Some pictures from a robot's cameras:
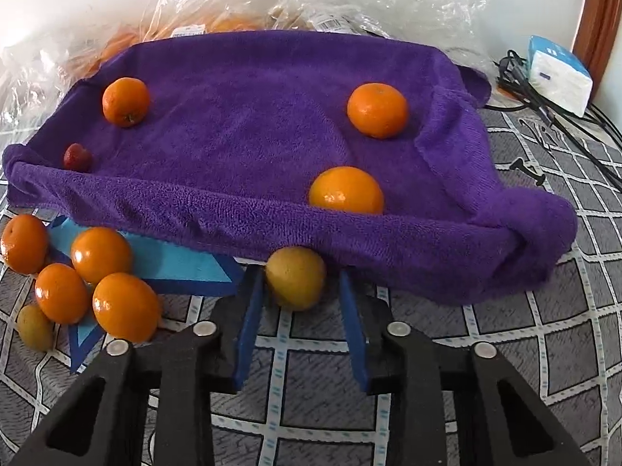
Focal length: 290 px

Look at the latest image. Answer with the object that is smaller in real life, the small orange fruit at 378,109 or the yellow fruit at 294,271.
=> the yellow fruit
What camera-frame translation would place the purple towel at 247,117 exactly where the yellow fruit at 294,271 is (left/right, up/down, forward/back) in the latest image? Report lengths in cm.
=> 3.6 cm right; 8.6 cm down; 9.0 cm back
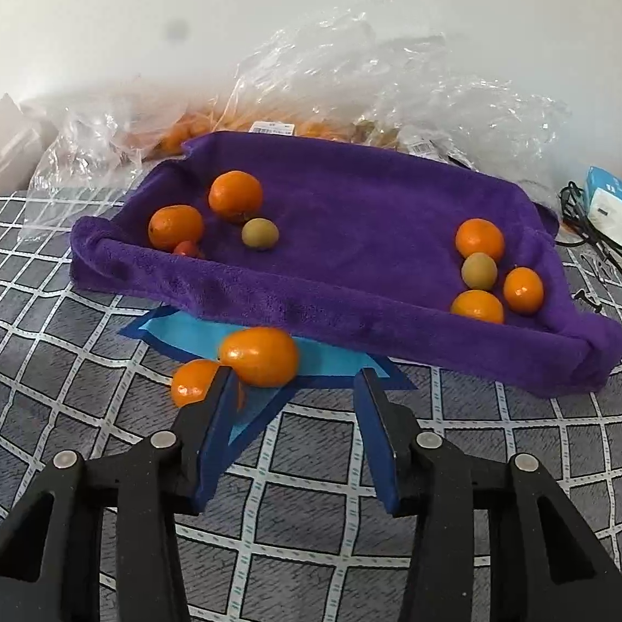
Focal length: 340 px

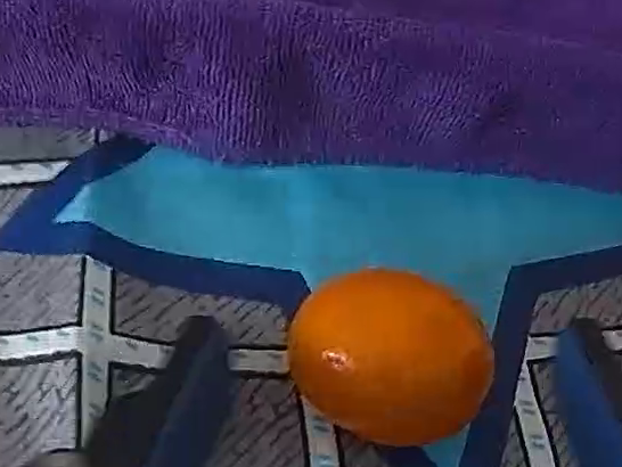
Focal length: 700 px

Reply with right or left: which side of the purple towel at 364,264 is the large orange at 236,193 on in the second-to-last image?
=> left
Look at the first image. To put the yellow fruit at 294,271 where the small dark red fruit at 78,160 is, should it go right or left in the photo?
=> left
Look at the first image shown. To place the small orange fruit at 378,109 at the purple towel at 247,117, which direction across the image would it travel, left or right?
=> left
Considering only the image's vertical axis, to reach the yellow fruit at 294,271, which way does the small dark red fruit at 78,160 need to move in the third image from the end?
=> down
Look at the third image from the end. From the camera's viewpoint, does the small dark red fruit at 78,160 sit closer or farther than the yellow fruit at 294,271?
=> farther
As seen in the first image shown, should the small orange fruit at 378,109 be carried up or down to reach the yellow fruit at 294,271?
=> down
